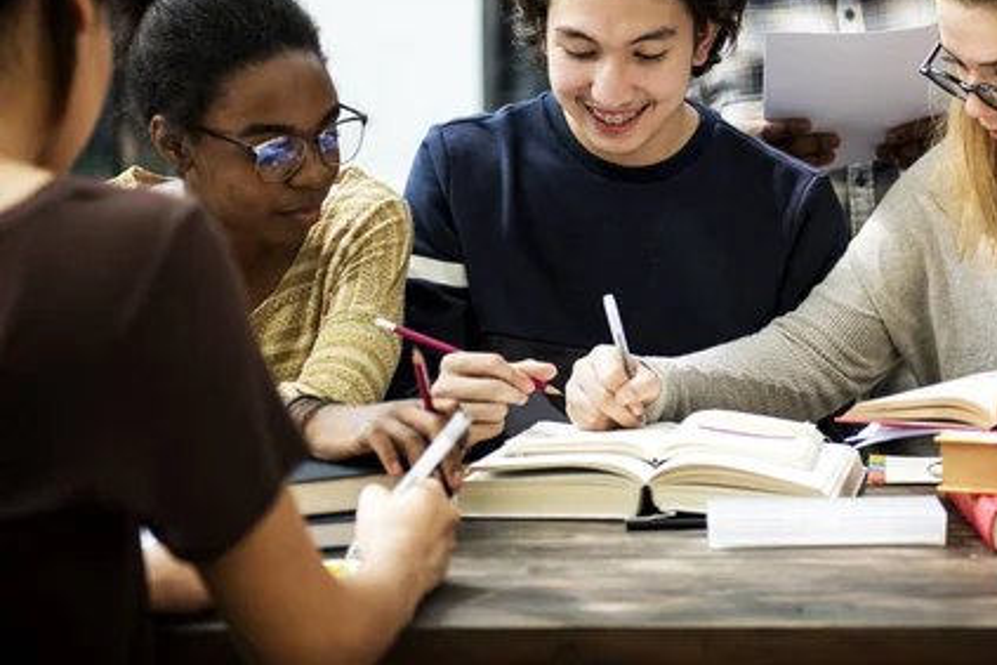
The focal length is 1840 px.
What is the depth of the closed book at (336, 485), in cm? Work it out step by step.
Edge pixels: (290, 482), (395, 482)
Real size ≈ 12.3 cm
Size in the image = 395 − 290 = 105 px
Distance from the camera = focal length × real size ÷ size in the image = 1840 × 12.3 ÷ 105 = 215.5 cm
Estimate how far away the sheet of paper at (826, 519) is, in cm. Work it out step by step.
Edge pixels: (705, 524), (947, 521)
Real size ≈ 28.6 cm
Size in the image = √((947 − 705)² + (524 − 521)²) = 242 px
Distance from the camera = focal length × real size ÷ size in the image = 1840 × 28.6 ÷ 242 = 217.5 cm
